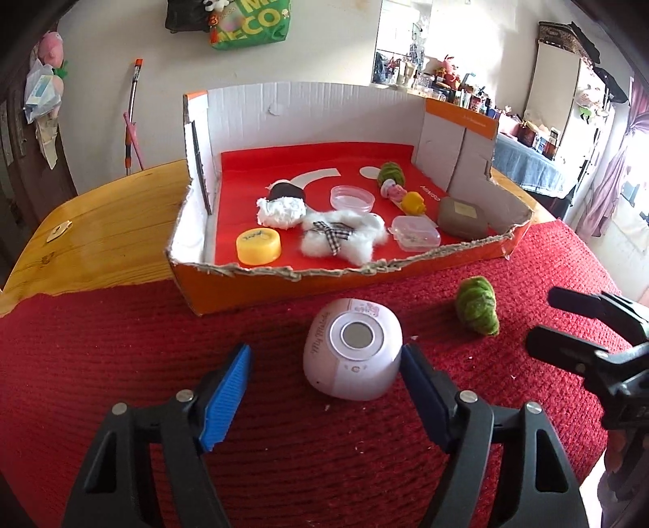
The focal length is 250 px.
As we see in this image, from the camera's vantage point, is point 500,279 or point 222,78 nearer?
point 500,279

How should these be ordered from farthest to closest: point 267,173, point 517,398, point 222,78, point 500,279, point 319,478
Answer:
point 222,78 → point 267,173 → point 500,279 → point 517,398 → point 319,478

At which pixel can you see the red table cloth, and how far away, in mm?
[122, 366], 102 mm

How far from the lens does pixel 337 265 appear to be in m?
0.156

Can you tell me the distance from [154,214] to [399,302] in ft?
0.802

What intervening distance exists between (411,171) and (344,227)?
0.188m

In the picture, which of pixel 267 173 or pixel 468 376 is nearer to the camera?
pixel 468 376

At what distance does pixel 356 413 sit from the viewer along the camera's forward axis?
0.348 feet

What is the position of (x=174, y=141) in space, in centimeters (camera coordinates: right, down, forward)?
(-70.2, -63.7, 87.8)

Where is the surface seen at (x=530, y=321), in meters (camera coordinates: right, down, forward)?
(0.169, 0.037, 0.147)

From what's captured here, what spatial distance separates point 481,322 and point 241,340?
0.466ft

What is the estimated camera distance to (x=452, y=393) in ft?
0.233

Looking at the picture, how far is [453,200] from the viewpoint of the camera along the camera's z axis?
0.667ft

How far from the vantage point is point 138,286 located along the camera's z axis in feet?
0.467

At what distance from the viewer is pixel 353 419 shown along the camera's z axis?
10.4 centimetres

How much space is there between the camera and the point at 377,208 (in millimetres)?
220

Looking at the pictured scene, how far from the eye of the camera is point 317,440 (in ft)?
0.315

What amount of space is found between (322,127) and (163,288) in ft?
0.795

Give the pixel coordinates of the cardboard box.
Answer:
(325, 280)
